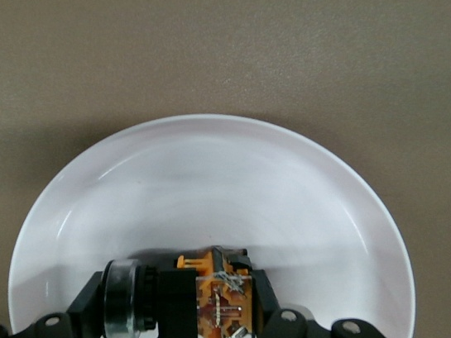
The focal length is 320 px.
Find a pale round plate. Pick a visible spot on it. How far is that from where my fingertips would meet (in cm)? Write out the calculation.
Where the fingertips would meet: at (179, 283), depth ~ 16.4 cm
Pale round plate: at (183, 182), depth ~ 15.0 cm
Ahead = object depth - fingertip depth = 15.0 - 16.4 = -1.4 cm
Right of the fingertips ~ 0.3 cm
Down from the fingertips ~ -5.2 cm
Straight-line distance = sqrt(ahead**2 + right**2 + down**2) = sqrt((-1.4)**2 + 0.3**2 + (-5.2)**2) = 5.4 cm
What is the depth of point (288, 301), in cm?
15.9
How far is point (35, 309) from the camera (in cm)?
15.6
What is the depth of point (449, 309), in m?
0.16
